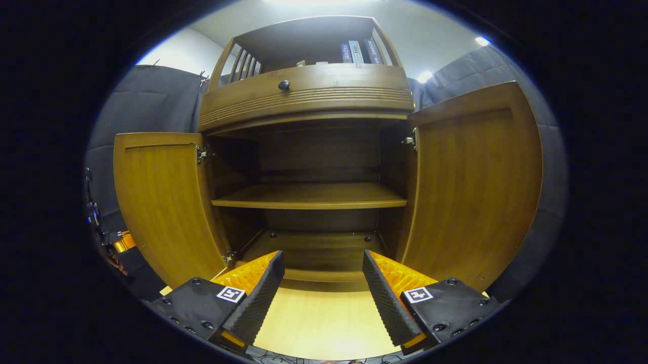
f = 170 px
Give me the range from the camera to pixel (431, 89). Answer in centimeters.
Close to 75.6cm.
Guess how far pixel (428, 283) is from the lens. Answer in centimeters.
Somewhere near 6.8cm.
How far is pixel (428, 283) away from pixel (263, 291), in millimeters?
About 104mm apart.
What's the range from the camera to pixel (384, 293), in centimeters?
It's about 7.2cm away.
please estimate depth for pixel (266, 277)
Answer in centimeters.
8.9cm, roughly.
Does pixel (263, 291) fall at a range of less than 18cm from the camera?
Yes.
